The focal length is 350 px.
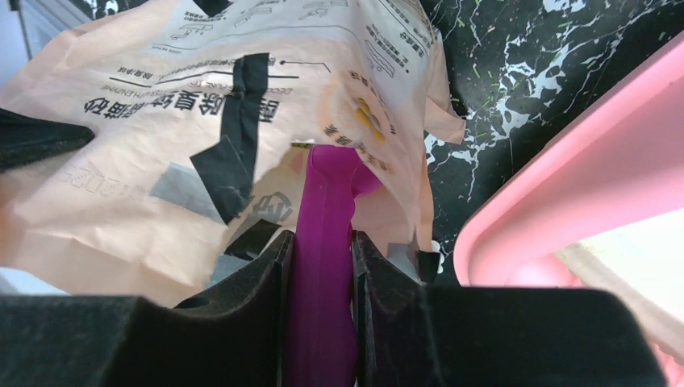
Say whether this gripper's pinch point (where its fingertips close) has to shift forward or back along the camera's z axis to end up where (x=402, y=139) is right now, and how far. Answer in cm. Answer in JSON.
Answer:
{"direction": "forward", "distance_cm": 2.1}

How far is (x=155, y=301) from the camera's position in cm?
12.1

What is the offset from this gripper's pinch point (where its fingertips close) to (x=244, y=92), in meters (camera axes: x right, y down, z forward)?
(-0.034, -0.063, 0.002)

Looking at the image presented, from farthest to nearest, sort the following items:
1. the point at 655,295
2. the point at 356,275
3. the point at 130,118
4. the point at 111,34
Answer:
the point at 655,295 → the point at 111,34 → the point at 130,118 → the point at 356,275

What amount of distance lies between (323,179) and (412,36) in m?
0.117

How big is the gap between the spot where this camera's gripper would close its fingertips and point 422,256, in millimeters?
44

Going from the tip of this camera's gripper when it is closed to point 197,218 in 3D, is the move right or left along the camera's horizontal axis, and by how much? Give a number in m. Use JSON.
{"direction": "left", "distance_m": 0.047}

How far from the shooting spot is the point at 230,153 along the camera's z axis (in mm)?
139

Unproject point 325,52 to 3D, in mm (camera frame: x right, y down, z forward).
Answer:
(-8, -66, 158)

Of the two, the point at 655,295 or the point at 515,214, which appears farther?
the point at 655,295

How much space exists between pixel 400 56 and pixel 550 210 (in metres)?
0.117

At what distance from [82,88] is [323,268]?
0.168m

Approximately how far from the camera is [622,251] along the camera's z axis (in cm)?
28.2

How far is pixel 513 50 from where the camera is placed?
0.824 ft

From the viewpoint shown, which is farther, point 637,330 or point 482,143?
point 482,143

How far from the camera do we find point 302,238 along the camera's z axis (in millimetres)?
126

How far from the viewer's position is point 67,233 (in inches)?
4.76

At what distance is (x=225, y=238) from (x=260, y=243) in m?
0.049

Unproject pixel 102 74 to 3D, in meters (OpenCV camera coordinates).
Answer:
(-0.130, -0.066, 0.188)

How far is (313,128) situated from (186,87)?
66 mm

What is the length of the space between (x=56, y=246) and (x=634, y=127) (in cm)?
24.3

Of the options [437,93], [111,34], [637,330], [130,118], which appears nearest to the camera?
[637,330]

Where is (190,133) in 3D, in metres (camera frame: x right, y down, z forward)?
(-0.064, -0.027, 0.146)

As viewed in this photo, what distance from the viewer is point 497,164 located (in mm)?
300

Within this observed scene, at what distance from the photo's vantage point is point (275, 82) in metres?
0.151

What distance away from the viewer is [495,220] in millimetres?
232

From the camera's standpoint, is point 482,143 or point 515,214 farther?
point 482,143
